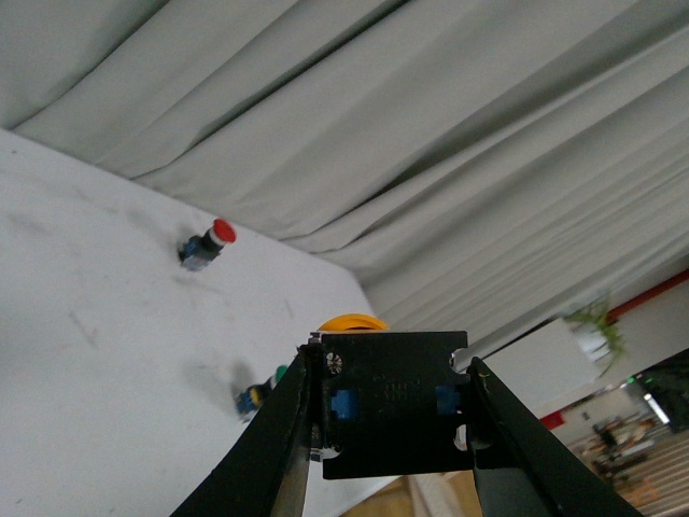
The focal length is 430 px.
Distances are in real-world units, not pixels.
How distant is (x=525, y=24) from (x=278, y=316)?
54.9cm

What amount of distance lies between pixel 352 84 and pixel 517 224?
0.63 metres

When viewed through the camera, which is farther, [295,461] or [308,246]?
[308,246]

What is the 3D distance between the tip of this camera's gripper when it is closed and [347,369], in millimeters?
15

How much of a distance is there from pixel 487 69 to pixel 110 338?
0.59m

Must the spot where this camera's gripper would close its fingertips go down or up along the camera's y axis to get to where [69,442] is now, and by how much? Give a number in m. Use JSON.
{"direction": "down", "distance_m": 0.116}

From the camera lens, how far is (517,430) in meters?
0.07

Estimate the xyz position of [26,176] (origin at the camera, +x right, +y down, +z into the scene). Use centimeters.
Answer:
(-32.5, -9.0, 43.4)

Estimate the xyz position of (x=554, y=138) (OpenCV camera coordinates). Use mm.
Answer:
(393, -237, 799)

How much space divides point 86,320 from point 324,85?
36.7 centimetres

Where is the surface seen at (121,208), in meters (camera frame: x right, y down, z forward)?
(-0.276, -0.069, 0.526)

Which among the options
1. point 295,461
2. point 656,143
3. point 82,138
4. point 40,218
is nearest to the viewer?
point 295,461

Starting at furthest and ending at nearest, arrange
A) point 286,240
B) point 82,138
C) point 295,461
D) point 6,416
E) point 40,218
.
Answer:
point 286,240, point 82,138, point 40,218, point 6,416, point 295,461

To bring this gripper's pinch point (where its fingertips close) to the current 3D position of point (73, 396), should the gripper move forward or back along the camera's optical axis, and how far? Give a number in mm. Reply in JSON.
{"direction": "forward", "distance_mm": 250}

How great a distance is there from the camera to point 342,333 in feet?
0.30

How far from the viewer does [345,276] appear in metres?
1.05

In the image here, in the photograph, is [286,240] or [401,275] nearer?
[286,240]

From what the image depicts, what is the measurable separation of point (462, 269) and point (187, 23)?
0.91 metres

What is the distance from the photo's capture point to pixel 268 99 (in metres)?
0.51

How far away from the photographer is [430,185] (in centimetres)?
85.6

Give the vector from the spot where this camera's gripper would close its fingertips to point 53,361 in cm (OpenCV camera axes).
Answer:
(-25.2, 5.9, 25.2)

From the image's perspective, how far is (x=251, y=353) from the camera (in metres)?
0.58

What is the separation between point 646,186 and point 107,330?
4.201ft

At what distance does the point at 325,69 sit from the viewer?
49.9cm

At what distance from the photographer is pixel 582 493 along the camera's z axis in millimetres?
62

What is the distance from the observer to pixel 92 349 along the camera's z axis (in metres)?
0.39

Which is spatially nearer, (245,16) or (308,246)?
(245,16)
